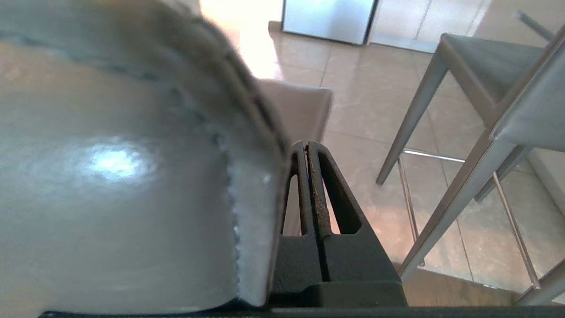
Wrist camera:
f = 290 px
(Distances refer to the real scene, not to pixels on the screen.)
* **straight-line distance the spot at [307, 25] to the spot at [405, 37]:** 0.7 meters
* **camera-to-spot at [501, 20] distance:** 1.8 meters
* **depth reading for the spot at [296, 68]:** 1.7 meters
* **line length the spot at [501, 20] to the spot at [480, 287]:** 1.8 meters
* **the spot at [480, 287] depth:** 0.8 meters
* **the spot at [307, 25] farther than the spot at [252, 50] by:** 0.3 meters
